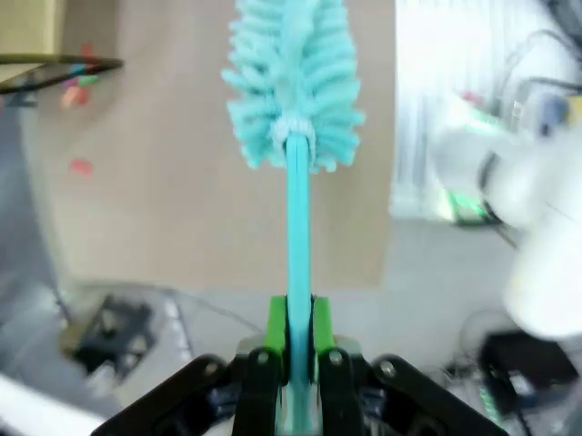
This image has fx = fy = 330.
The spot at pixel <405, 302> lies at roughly 1510 millimeters from the camera.
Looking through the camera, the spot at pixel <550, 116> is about 499 millimeters away.
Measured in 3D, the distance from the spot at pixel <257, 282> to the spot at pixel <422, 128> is 395 millimeters.
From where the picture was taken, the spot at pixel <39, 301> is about 1787 millimeters away.
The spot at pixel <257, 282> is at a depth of 529 millimeters.
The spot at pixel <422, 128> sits 550 millimeters from the camera.
